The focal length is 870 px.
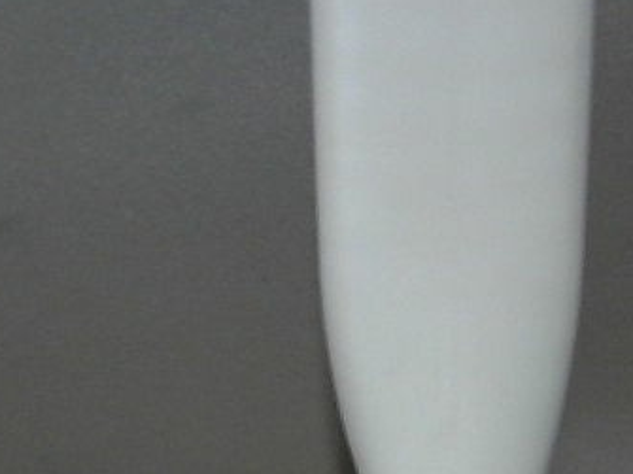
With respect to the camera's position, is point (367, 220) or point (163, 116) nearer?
point (367, 220)

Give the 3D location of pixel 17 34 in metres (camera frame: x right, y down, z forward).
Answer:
(-0.060, -0.041, 0.185)

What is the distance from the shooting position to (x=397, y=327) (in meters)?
0.11

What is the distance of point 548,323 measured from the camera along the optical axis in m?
0.11

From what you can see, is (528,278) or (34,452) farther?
(34,452)

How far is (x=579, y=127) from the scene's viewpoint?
118 millimetres

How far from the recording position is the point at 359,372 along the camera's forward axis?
11.7 centimetres

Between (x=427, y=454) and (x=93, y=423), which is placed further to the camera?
(x=93, y=423)

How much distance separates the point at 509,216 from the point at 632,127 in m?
0.09

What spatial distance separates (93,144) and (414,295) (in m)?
0.10

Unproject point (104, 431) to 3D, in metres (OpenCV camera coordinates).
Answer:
(-0.047, 0.043, 0.193)

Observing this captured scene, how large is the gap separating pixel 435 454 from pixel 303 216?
0.09m

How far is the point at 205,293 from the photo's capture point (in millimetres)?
190

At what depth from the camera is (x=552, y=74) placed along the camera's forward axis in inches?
4.45

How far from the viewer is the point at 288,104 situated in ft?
0.61

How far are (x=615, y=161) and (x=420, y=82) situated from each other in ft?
0.30

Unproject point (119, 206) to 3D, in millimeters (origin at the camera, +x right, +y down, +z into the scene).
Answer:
(-41, -6, 188)

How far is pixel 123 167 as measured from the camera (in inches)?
7.38

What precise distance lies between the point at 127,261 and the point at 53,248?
0.02 m

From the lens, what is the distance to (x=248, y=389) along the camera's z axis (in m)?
0.19

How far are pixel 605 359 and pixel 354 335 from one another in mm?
97
